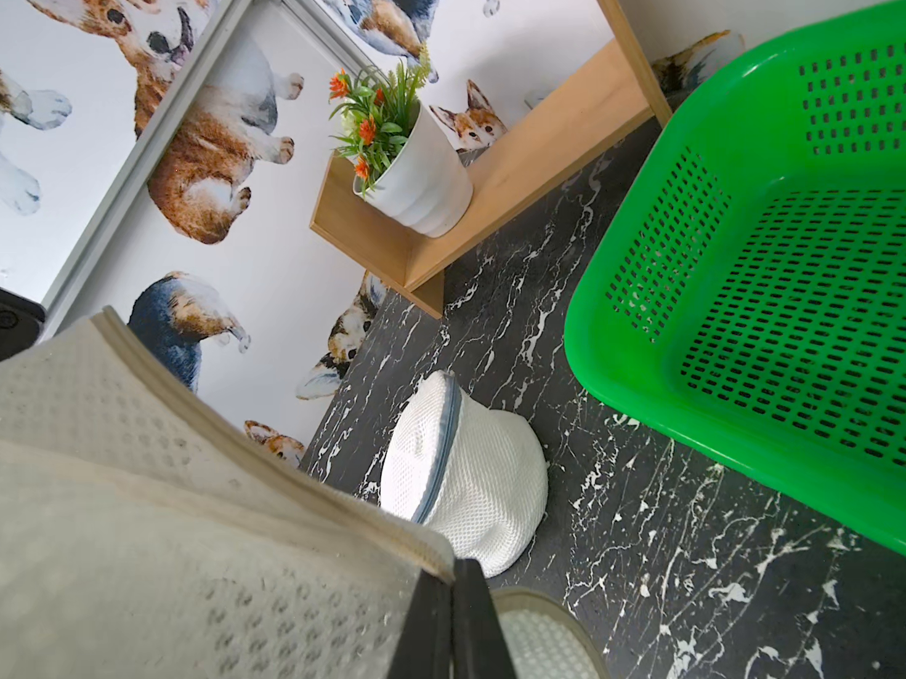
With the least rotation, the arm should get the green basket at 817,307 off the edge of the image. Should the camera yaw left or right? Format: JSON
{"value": "left"}

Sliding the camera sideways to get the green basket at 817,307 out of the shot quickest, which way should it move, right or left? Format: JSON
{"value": "left"}

